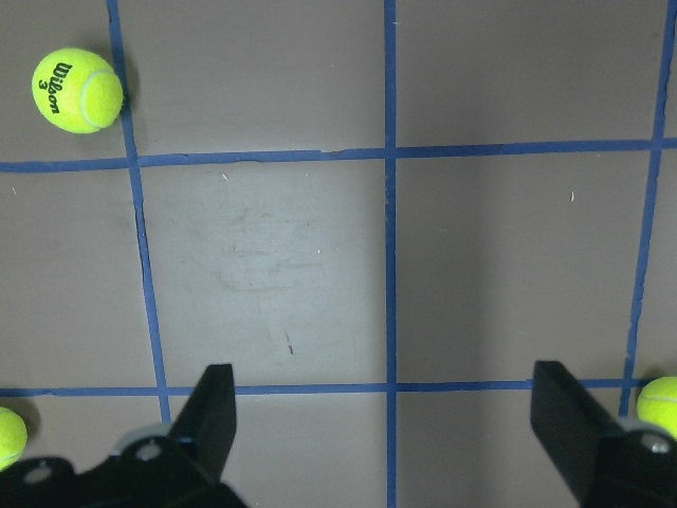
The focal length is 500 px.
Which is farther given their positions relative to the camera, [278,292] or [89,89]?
[278,292]

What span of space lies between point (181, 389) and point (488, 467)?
1.109 feet

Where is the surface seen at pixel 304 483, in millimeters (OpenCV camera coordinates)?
(-47, 254, 544)

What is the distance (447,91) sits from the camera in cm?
43.7

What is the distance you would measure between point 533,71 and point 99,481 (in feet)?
1.46

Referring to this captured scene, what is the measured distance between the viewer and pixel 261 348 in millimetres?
504

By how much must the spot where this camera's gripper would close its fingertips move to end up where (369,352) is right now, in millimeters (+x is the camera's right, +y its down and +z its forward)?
(11, 64, 343)

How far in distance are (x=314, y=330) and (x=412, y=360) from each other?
10.4 centimetres

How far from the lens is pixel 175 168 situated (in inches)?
18.09

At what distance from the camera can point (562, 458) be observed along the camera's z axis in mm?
123

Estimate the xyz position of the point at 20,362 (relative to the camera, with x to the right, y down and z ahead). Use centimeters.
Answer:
(-34.1, 11.5, 51.4)

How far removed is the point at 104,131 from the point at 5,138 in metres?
0.09

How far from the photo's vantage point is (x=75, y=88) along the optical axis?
0.39 metres

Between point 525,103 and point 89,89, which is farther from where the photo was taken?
point 525,103

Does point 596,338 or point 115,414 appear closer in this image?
point 596,338

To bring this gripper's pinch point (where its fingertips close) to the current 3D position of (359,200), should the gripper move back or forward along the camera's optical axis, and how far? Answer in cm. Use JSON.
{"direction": "forward", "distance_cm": 30.4}

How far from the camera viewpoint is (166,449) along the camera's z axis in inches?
3.96

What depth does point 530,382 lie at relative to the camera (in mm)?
507

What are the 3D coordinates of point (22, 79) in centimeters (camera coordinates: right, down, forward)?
(-29.1, -15.5, 44.2)

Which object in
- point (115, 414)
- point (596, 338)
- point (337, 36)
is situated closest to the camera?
point (337, 36)

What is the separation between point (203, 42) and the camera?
0.43 m

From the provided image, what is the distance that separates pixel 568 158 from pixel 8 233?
0.54m

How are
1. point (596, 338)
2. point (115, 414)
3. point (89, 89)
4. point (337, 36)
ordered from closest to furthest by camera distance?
point (89, 89) → point (337, 36) → point (596, 338) → point (115, 414)

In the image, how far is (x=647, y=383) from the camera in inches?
19.85

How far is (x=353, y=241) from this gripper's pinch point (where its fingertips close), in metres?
0.32

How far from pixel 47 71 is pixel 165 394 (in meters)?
0.32

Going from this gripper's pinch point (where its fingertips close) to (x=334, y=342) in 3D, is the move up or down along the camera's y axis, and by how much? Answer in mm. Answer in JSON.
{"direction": "down", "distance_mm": 52}
